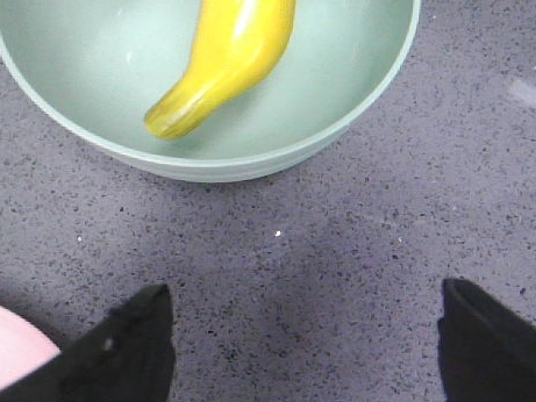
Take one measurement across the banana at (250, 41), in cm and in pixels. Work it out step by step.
Real span ≈ 4.3 cm
Edges: (196, 25), (283, 52)
Span in the image = √((283 - 196)² + (52 - 25)²) = 91 px
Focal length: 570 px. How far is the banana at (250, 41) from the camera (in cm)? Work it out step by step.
Distance = focal length · real span / span in the image = 570 · 4.3 / 91 = 26.9 cm
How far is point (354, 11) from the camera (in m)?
0.325
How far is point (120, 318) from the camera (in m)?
0.095
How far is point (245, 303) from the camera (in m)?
0.306
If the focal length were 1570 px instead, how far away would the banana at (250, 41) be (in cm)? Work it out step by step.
Distance = focal length · real span / span in the image = 1570 · 4.3 / 91 = 74.2 cm
